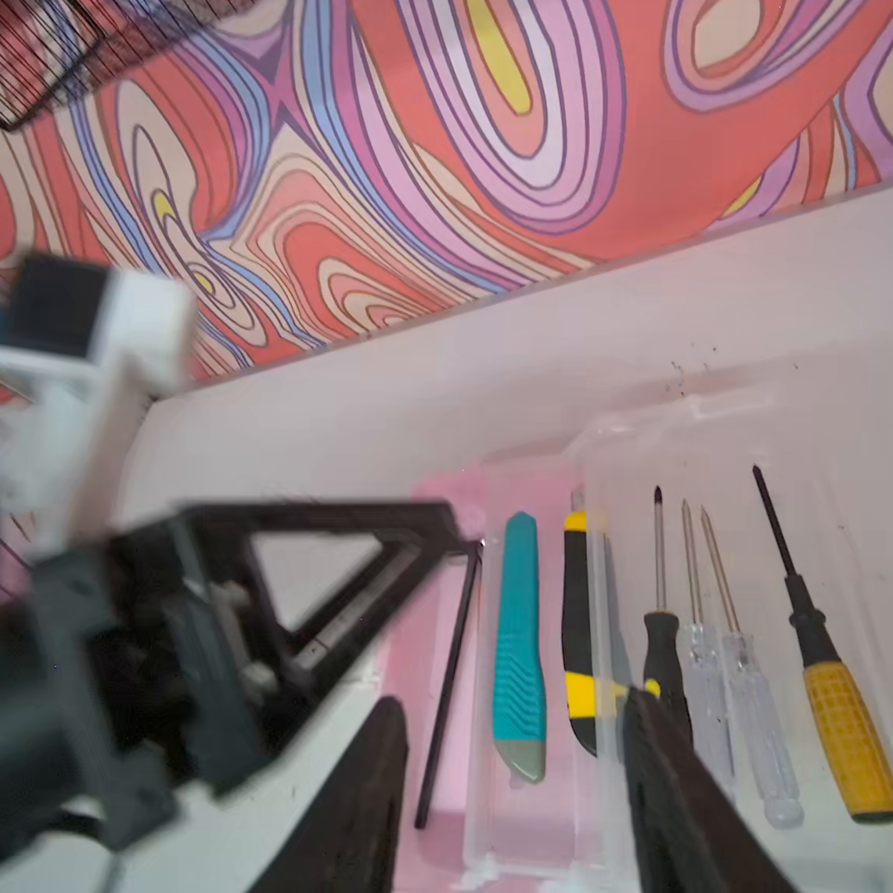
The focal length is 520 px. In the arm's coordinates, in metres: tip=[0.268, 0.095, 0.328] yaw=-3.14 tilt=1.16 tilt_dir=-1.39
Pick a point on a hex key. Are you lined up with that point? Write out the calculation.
Hex key: at (447, 686)
Going straight down, the gripper lands at: (691, 815)
Offset right in the picture ≈ -0.173 m
Offset up in the picture ≈ 0.083 m
Picture right, in the arm's axes = (cos(yaw), sin(yaw)) = (cos(-3.14), sin(-3.14)) = (-1.000, -0.002)
Picture up, in the arm's axes = (-sin(yaw), cos(yaw)) = (0.002, -1.000)
Move = offset right × picture right + offset up × picture up = -0.173 × (-1.000, -0.002) + 0.083 × (0.002, -1.000) = (0.173, -0.083) m
New position = tip + move = (0.268, 0.095) + (0.173, -0.083) = (0.441, 0.012) m
Distance to move = √(0.173² + (-0.083)²) = 0.192 m
Lined up (within 0.02 m)? 0.192 ≥ 0.02, so no
